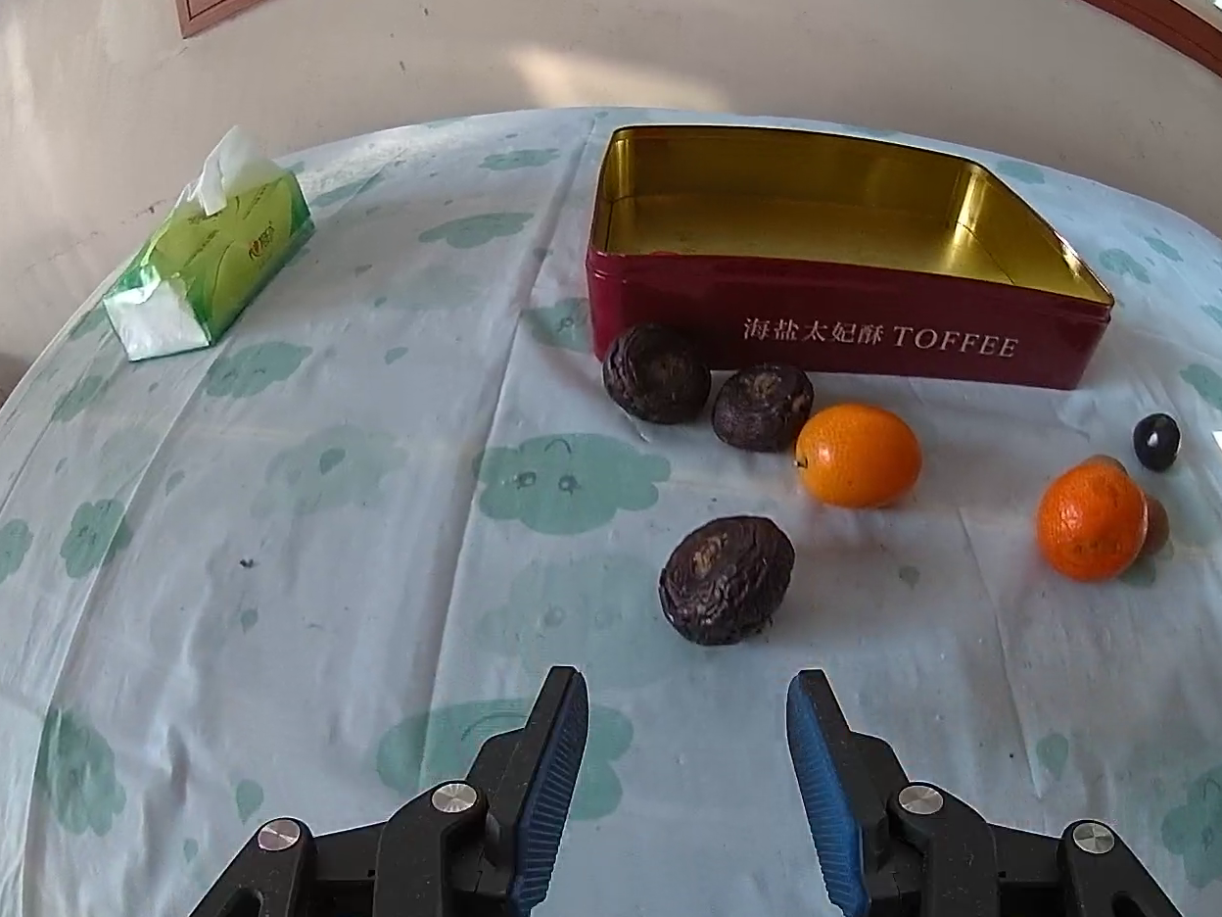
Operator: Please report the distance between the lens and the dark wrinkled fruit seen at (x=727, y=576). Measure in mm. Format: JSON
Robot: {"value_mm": 150}
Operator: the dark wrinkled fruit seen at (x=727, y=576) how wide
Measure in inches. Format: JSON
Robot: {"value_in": 1.3}
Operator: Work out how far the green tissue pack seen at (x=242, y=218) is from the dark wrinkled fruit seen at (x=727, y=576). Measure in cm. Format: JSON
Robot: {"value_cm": 36.1}
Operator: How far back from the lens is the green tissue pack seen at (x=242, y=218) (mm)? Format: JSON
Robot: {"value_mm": 259}
